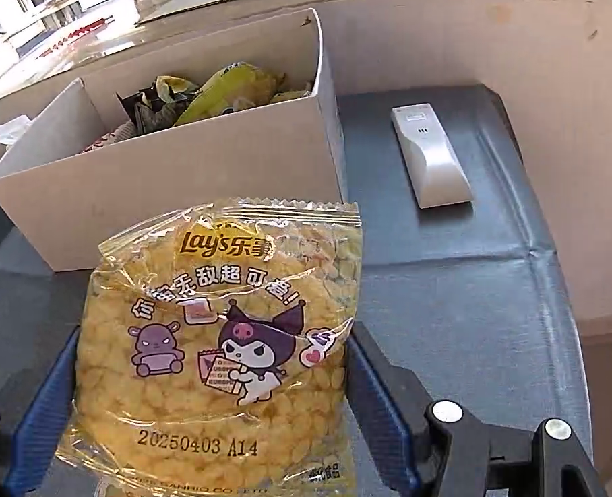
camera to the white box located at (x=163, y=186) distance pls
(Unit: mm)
275 mm.
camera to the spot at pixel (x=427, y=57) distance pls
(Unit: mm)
424 mm.
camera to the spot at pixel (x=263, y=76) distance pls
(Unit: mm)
376 mm.
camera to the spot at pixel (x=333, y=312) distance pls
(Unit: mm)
114 mm.
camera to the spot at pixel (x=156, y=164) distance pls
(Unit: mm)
261 mm.
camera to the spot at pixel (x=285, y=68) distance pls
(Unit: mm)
405 mm.
